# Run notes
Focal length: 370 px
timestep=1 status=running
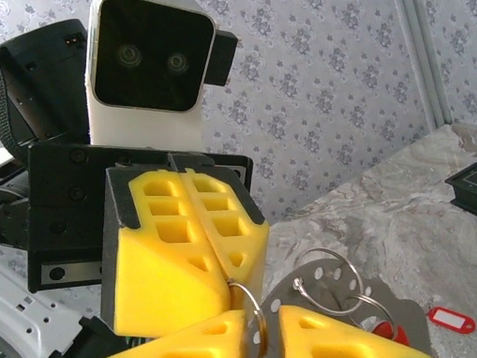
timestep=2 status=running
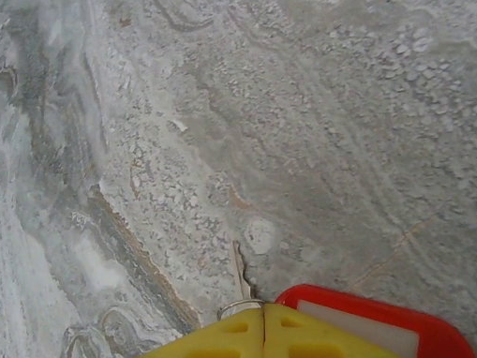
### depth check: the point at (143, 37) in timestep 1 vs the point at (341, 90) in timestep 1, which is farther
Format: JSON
{"value": "point at (341, 90) in timestep 1"}

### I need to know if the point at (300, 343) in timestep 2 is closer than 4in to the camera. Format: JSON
{"value": true}

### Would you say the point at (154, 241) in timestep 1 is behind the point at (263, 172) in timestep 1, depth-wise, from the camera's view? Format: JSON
{"value": false}

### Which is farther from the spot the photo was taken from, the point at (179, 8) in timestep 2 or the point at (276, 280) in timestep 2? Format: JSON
{"value": "point at (179, 8) in timestep 2"}

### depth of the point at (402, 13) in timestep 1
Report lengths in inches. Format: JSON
{"value_in": 29.1}

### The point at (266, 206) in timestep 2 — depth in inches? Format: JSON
{"value_in": 4.2}

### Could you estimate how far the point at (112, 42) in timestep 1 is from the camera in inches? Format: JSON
{"value_in": 5.5}

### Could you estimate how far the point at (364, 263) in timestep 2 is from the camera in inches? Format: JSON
{"value_in": 3.4}

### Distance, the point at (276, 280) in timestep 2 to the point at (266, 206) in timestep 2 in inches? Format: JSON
{"value_in": 0.8}

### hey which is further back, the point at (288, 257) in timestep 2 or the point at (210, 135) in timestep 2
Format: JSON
{"value": "point at (210, 135) in timestep 2"}

